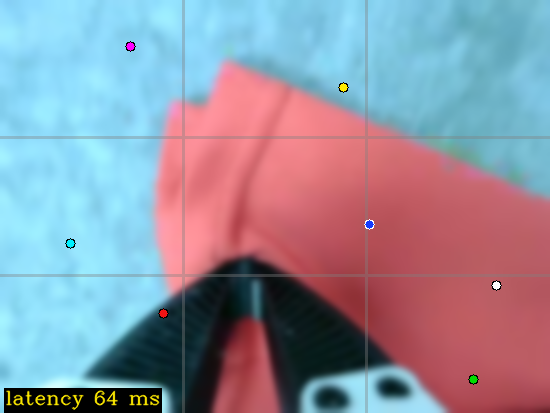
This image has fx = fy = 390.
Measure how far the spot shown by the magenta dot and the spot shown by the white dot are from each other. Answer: About 0.135 m.
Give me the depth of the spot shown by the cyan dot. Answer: Close to 0.131 m.
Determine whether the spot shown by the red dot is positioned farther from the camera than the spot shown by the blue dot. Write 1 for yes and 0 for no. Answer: 0
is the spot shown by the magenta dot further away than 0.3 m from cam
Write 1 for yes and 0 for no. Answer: 0
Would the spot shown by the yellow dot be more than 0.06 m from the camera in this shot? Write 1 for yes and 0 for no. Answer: 1
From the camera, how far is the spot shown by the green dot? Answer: Depth: 0.133 m.
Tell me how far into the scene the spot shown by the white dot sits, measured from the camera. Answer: That's 0.125 m.
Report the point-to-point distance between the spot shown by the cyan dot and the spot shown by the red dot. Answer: Roughly 0.052 m in a straight line.
